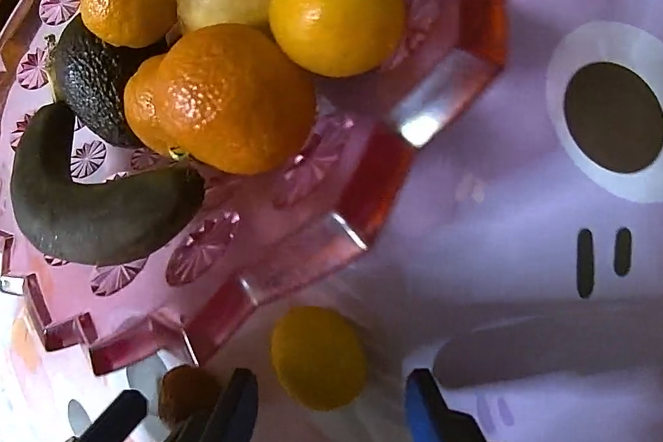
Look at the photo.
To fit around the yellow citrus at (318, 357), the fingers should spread 32 millimetres.
